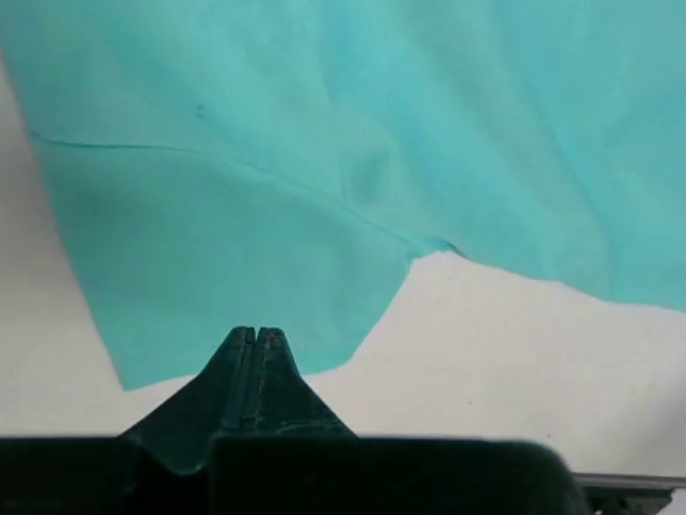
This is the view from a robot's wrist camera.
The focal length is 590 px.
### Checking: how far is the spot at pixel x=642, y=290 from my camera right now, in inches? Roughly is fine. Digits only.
15

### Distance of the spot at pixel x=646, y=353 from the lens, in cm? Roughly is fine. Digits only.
44

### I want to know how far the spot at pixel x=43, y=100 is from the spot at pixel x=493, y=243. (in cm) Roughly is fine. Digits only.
22

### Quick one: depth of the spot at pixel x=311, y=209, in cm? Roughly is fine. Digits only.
25

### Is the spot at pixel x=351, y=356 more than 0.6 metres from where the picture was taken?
Nope.

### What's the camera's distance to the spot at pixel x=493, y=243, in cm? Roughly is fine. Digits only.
31

